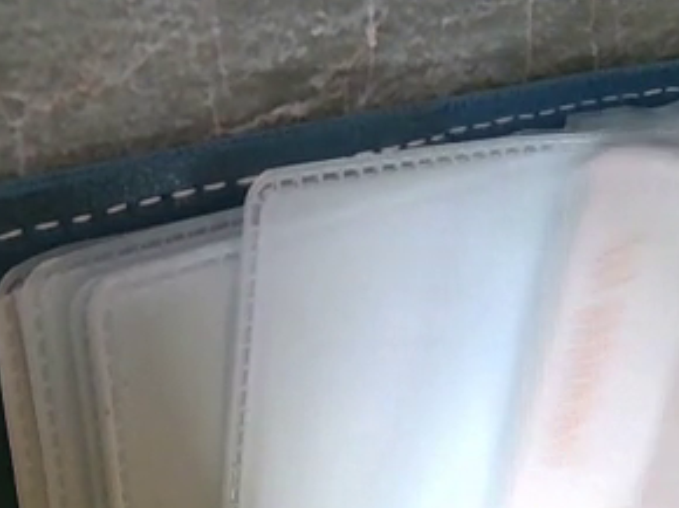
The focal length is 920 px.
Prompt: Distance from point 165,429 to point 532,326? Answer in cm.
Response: 4.1 centimetres

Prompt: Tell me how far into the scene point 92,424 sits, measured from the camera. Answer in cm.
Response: 7.5 centimetres

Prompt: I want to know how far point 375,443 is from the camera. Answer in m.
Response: 0.092 metres

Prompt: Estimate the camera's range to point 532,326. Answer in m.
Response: 0.099 metres

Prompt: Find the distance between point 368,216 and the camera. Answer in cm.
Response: 8.4 centimetres

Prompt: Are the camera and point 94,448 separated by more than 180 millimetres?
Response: no

